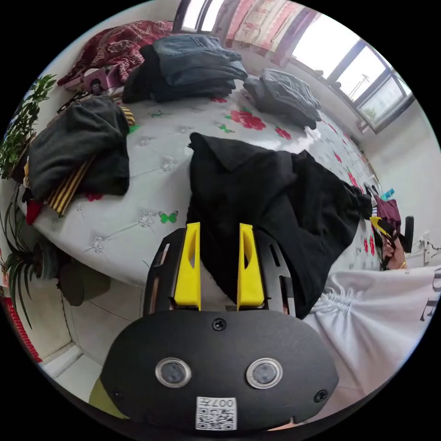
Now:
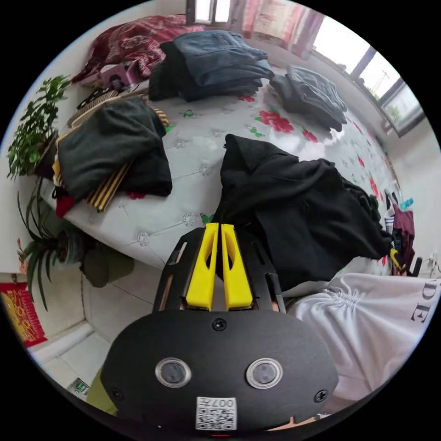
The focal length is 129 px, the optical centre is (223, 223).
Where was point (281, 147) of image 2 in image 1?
[253, 143]
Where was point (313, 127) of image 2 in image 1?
[286, 125]
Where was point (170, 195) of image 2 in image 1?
[127, 194]
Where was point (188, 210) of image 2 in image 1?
[145, 209]
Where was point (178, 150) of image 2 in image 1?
[141, 148]
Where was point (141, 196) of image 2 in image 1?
[98, 197]
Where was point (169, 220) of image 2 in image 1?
[124, 221]
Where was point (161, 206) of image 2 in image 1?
[116, 206]
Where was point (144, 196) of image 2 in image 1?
[101, 197]
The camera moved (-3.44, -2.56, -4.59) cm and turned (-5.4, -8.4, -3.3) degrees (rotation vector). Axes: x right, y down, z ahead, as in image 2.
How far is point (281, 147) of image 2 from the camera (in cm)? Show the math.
In image 1: (253, 143)
Lens distortion: too large to triangulate
Depth ~ 34.7 cm
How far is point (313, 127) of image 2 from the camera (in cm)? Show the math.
In image 1: (286, 125)
Lens distortion: too large to triangulate
Depth ~ 40.1 cm
